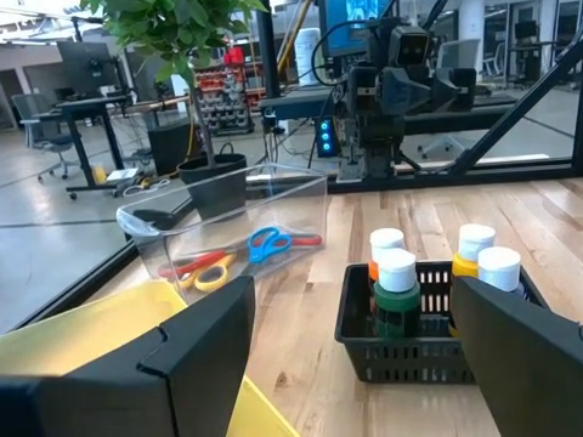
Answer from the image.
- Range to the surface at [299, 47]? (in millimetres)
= 1406
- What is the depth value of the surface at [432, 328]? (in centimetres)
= 34.7
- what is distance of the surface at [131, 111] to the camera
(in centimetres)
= 486.0
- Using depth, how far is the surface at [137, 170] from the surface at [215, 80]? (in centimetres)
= 153.9
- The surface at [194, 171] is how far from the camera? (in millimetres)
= 660
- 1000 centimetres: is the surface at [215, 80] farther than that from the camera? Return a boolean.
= false
